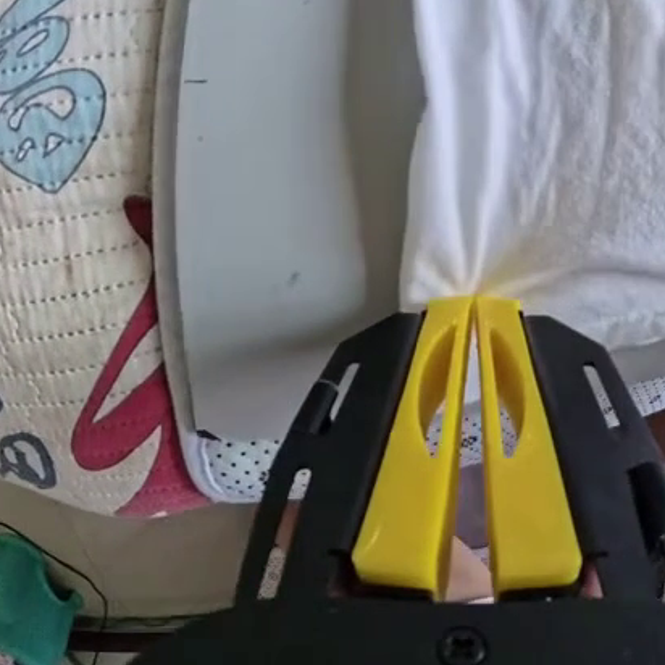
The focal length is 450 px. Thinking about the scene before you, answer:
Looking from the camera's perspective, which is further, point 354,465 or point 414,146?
point 414,146

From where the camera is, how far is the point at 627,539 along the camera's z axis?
5.6 centimetres

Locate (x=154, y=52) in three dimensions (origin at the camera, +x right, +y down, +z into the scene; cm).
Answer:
(-6.3, -8.5, 12.7)

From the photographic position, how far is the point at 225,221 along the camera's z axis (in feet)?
0.501

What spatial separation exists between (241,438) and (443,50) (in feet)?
0.554

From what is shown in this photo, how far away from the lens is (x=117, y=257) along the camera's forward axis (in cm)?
15.5

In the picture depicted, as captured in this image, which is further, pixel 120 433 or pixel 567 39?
pixel 120 433

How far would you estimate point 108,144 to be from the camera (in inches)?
5.48

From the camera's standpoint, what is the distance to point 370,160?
0.150 metres

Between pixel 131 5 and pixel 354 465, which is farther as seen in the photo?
pixel 131 5

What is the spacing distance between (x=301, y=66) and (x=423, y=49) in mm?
41

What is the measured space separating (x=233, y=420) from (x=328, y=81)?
13.4cm

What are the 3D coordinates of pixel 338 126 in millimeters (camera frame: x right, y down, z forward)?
(-1, -68, 143)

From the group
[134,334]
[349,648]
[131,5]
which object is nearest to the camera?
[349,648]

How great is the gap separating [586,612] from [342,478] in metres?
0.045

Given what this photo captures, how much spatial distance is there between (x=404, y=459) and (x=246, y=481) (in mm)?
145

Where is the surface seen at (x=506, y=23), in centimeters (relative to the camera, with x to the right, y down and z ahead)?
(5.4, -10.8, 12.5)

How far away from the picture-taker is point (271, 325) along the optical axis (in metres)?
0.173

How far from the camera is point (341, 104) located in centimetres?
14.0

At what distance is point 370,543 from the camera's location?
0.224 ft

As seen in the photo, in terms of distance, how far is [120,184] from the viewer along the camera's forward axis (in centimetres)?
14.5

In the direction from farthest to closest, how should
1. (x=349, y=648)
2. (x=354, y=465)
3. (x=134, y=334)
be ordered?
(x=134, y=334)
(x=354, y=465)
(x=349, y=648)

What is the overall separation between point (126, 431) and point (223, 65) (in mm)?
149
